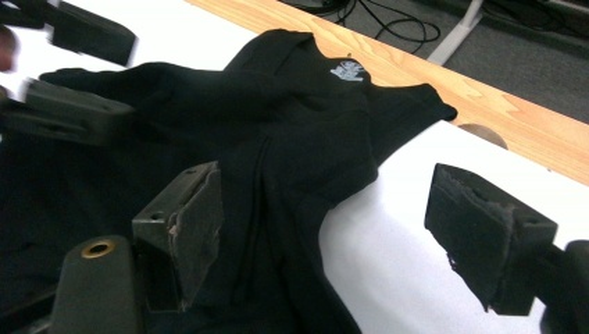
Check: the black cloth at pixel 278,113 nearer than 10 cm to camera? (yes/no)
=> No
Let me know whether the spot at pixel 203,153 is farther from the camera than 9 cm. (yes/no)
=> Yes
camera to the spot at pixel 586,130 distance pls
Give it in cm.
=> 27.9 cm
Which is nearer to us in this shot, the spot at pixel 364,152 or the spot at pixel 431,38?
=> The spot at pixel 364,152
what is distance between the spot at pixel 364,152 and the black cloth at pixel 278,113
Give it in cm.
=> 7.7 cm
